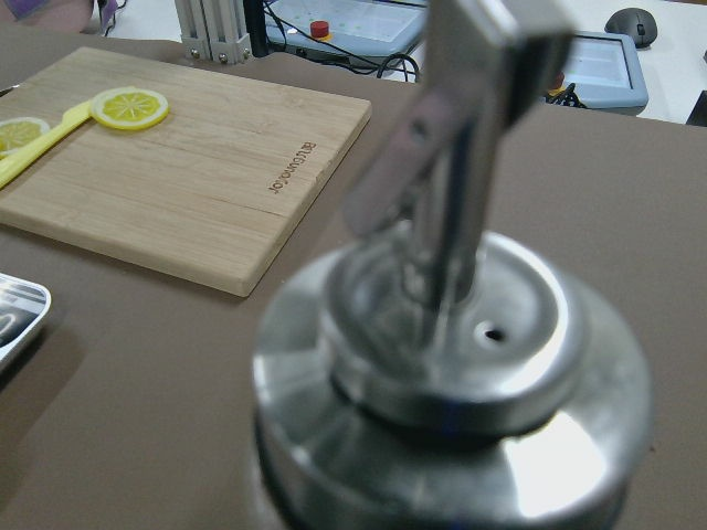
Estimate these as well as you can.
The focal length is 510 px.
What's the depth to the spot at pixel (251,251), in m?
around 0.328 m

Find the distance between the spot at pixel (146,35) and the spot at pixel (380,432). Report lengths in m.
around 0.923 m

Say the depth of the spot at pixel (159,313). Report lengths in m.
around 0.313 m

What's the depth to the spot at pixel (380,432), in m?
around 0.122 m

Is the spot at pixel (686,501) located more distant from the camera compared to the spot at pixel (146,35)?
no

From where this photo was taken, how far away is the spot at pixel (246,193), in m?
around 0.368 m

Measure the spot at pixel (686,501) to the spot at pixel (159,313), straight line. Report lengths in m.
around 0.295 m

